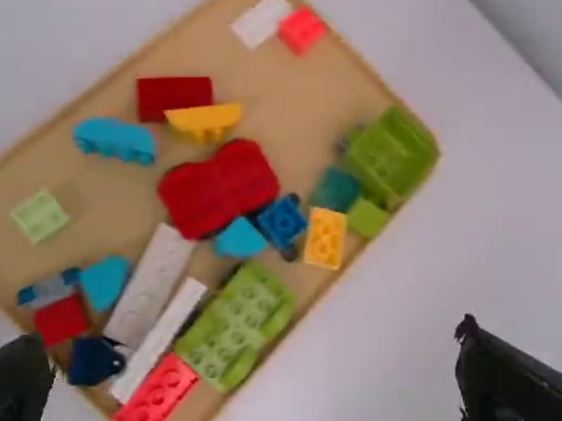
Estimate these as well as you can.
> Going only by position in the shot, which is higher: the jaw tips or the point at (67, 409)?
the jaw tips
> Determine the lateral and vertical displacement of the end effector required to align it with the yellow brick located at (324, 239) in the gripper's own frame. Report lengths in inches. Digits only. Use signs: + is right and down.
(2.4, 4.5)
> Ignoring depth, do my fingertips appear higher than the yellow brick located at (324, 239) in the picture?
no
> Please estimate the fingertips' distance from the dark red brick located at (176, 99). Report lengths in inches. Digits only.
11.5
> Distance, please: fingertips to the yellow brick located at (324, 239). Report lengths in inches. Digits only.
10.6
